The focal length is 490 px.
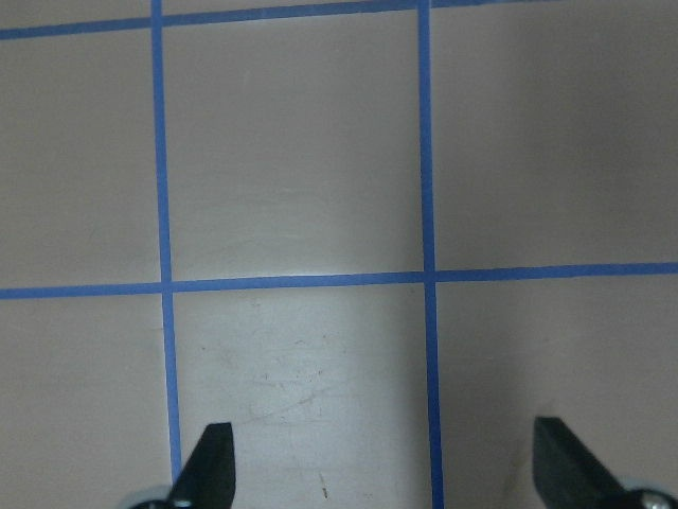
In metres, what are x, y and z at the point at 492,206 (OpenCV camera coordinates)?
(0.130, -0.042, 0.430)

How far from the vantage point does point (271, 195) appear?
44.6 centimetres

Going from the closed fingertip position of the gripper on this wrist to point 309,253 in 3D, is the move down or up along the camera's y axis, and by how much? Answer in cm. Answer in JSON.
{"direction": "up", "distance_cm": 5.8}

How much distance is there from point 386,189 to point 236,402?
239 mm

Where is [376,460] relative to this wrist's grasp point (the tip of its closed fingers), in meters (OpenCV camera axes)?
(0.018, 0.130, 0.286)

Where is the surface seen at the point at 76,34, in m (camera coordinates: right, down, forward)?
(-0.248, -0.204, 0.454)

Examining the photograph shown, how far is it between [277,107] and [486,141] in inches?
7.43

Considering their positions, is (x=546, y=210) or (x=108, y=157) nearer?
(x=546, y=210)

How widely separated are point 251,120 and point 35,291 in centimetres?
26.3

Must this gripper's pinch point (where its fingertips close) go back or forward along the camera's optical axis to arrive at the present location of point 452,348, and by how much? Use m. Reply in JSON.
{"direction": "forward", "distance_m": 0.277}

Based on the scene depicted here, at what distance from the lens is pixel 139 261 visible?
1.501ft

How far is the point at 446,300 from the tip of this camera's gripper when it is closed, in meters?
0.288

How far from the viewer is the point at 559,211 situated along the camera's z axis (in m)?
0.426

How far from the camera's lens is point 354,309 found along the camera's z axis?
44.3cm

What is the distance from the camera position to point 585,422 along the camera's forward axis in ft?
1.410

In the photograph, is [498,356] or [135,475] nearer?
[498,356]

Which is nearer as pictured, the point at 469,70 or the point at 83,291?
the point at 469,70

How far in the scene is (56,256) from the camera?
0.463 m

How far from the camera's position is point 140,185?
455 mm

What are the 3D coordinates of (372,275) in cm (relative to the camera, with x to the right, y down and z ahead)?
(2.6, 1.9, 44.1)

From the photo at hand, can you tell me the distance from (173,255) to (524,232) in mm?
318

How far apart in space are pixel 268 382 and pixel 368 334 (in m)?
0.102

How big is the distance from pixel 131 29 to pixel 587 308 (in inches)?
18.92

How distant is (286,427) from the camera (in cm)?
45.2

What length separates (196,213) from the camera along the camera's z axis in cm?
45.2
